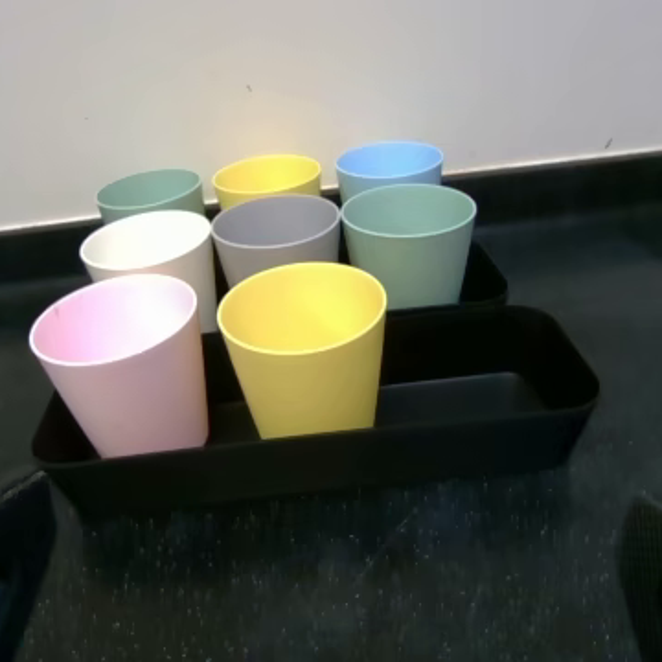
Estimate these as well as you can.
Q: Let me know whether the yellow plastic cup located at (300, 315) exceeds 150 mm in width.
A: no
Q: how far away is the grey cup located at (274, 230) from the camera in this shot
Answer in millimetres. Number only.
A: 380
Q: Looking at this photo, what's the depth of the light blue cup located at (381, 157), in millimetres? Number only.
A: 426
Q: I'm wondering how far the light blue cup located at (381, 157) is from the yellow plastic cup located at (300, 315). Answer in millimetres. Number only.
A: 181
